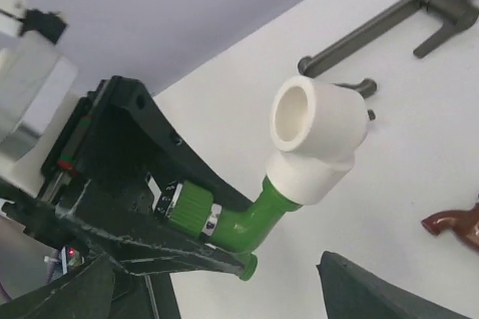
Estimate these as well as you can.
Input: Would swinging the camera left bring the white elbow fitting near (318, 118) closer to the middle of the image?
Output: no
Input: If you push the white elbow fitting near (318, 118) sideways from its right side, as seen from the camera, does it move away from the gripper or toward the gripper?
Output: toward the gripper
